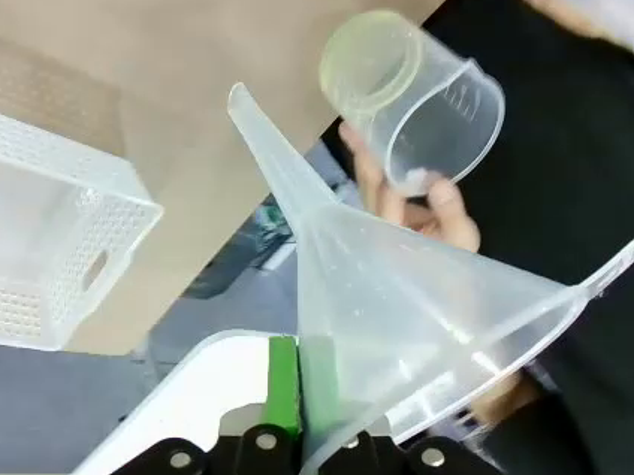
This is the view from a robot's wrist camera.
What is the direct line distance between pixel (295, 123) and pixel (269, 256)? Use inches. approx. 71.3 inches
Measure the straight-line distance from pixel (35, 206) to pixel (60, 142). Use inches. approx. 3.3 inches
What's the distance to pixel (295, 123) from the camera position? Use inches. approx. 21.6 inches
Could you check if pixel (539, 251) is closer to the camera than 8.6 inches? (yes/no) no
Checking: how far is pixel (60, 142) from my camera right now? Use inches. approx. 16.3 inches
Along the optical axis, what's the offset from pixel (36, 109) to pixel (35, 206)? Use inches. approx. 2.6 inches
